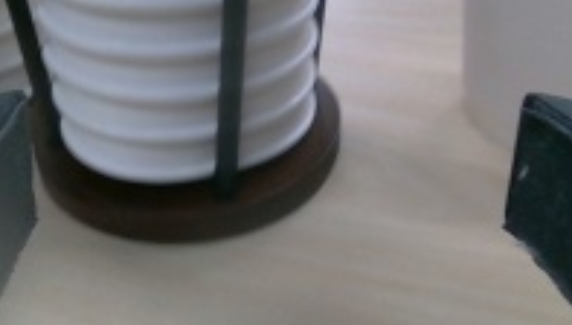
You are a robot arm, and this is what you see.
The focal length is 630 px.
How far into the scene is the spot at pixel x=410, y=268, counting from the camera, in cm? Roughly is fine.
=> 18 cm
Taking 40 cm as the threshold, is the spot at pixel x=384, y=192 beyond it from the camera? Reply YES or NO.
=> NO
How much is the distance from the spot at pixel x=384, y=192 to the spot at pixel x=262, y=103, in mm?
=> 53 mm
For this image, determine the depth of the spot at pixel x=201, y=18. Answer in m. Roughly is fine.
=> 0.16 m
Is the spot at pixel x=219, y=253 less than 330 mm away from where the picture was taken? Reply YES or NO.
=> YES
